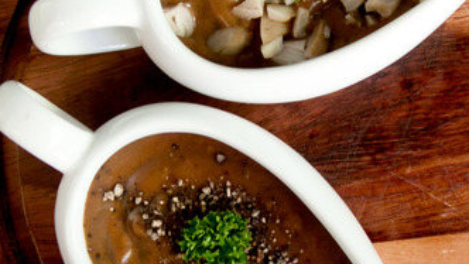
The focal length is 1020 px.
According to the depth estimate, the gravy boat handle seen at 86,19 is 0.342 metres from the camera.
